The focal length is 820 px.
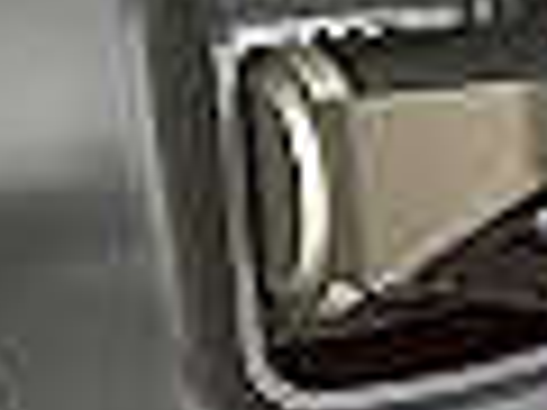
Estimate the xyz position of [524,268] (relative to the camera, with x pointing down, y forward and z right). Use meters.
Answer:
(0.021, 0.284, 0.080)

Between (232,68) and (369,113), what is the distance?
0.073 m

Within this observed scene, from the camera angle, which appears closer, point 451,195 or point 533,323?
point 451,195

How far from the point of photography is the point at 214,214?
38.1 cm

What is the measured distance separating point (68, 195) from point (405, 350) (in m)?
0.197

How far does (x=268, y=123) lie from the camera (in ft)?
1.166

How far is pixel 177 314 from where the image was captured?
0.392 meters

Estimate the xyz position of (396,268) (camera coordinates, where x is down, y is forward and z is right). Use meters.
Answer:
(0.024, 0.319, 0.044)

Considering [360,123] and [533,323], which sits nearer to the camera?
[360,123]

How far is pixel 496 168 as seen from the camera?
0.286 meters

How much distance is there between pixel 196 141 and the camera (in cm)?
37.8

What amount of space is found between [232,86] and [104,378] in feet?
0.486

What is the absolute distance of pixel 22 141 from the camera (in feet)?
1.199

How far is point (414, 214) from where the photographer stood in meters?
0.312

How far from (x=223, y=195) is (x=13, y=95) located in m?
0.107

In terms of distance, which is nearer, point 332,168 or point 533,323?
point 332,168

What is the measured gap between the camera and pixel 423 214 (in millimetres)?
308

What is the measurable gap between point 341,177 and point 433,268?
0.053 metres

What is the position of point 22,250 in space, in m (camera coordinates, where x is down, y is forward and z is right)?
(0.021, 0.364, -0.115)

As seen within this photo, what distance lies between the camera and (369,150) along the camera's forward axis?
323 millimetres

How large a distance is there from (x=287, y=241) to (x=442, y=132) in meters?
0.088
